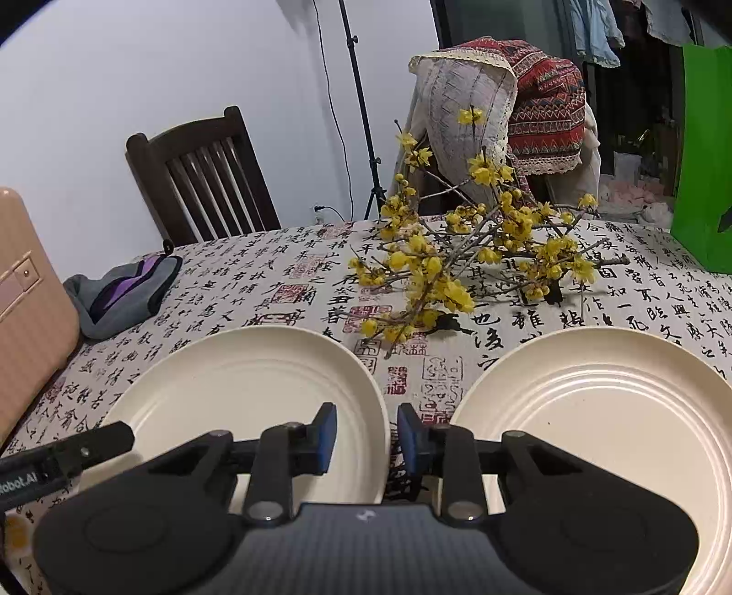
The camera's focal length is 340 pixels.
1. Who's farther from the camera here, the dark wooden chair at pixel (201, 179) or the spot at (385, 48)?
the spot at (385, 48)
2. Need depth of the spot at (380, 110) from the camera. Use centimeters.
130.9 centimeters
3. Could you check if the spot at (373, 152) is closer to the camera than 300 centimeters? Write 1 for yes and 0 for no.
1
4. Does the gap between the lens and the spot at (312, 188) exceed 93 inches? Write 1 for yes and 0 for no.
0
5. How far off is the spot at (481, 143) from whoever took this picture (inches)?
23.7 inches
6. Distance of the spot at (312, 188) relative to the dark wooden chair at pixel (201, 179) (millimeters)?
746 millimeters
